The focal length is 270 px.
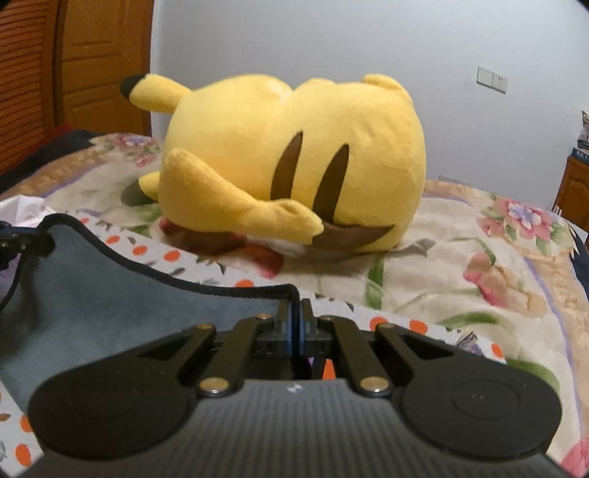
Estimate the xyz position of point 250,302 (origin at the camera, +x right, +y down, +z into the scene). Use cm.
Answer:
(-2.7, 3.8, 16.5)

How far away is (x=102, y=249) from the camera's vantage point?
19.5 cm

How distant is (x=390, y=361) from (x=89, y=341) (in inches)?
7.73

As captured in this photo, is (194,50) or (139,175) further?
(194,50)

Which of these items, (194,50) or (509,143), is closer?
(509,143)

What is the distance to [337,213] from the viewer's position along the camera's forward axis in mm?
302

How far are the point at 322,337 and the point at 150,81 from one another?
17.98 inches

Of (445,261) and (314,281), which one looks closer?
(314,281)

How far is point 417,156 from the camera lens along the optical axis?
27.5 cm

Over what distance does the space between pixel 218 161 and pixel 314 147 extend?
0.12m

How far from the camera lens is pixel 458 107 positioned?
3.368 ft

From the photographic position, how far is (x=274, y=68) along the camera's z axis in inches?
47.34

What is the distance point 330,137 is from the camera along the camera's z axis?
0.935ft

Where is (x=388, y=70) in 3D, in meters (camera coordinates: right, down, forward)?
(0.441, -0.810, 1.053)

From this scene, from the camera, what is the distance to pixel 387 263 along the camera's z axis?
0.35m

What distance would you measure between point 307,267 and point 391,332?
0.27 meters

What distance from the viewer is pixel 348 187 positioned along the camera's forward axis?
0.937 feet
